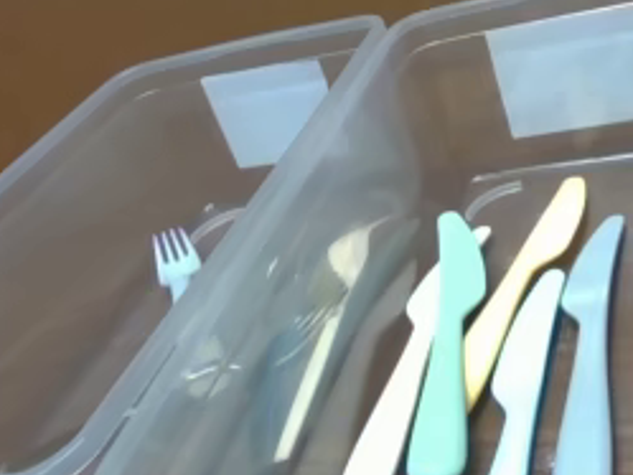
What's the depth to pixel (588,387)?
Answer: 30.3 centimetres
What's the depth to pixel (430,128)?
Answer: 45.8 centimetres
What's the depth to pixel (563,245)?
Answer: 38.0 centimetres
